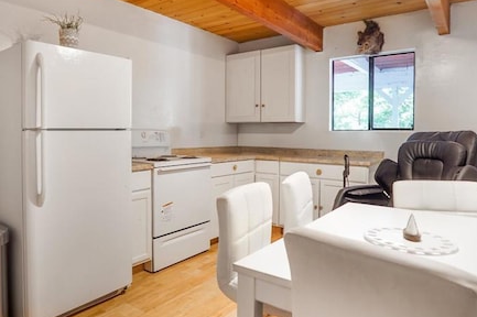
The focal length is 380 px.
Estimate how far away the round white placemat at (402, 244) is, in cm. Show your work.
Edges: (363, 235), (458, 248)
Actual size ≈ 33.6 cm
Size in pixels = √((458 - 363)² + (248 - 235)²) = 96 px
Distance = focal length × actual size / size in pixels = 380 × 33.6 / 96 = 133.0 cm
